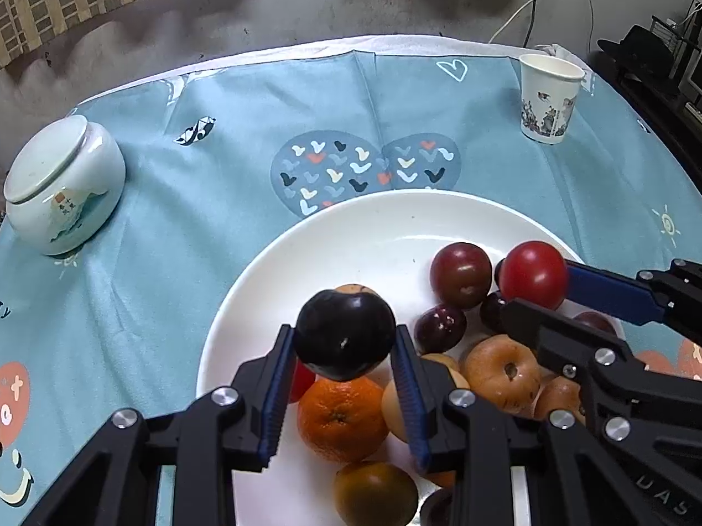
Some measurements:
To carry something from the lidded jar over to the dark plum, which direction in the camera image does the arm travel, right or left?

right

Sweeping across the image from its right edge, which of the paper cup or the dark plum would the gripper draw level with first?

the paper cup

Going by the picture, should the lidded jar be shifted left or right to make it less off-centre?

right

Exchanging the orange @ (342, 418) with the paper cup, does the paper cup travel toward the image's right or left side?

left

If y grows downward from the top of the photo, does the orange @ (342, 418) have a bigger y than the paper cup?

yes

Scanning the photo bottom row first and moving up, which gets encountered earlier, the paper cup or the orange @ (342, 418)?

the orange

